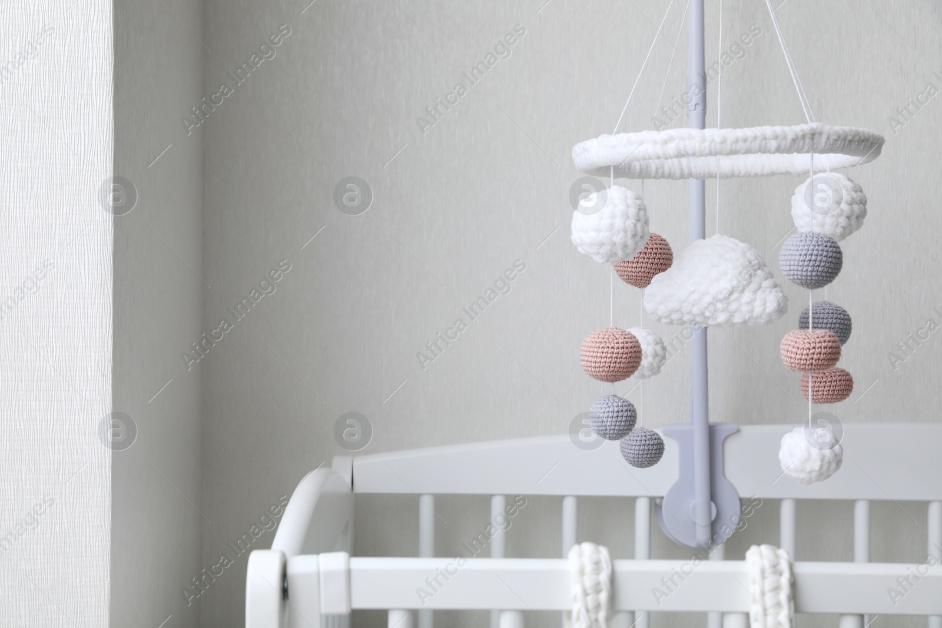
Question: If I drew a straight line from the spot at pixel (106, 354) to the pink knitted ball located at (610, 354), how long would it be? A rough figure will do.
Answer: 44 cm

Question: Estimate the camera's range to the spot at pixel (15, 80). A rough figure will do.
Answer: 92 cm

Question: What is the depth value of the white knitted hoop located at (728, 150)? A rough figure will do.
Answer: 80 cm

Question: Could you estimate how far the grey knitted ball located at (810, 259) is from the camera? A rough figure will do.
Answer: 80 cm

Question: In this image, is the pink knitted ball located at (610, 354) over 40 cm away from the camera? True or false?
Answer: true

Question: What's the camera's distance to the spot at pixel (106, 354)? A rough figure will do.
Answer: 94 cm

